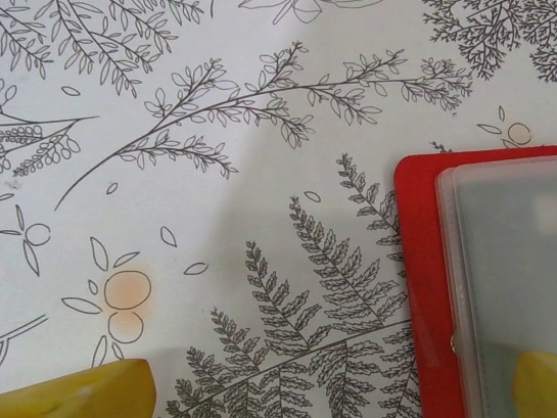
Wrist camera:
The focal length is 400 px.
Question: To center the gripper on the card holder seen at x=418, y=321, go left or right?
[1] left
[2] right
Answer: [2] right

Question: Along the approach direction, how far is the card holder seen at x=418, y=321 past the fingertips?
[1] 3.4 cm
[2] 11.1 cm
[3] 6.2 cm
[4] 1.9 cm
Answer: [4] 1.9 cm

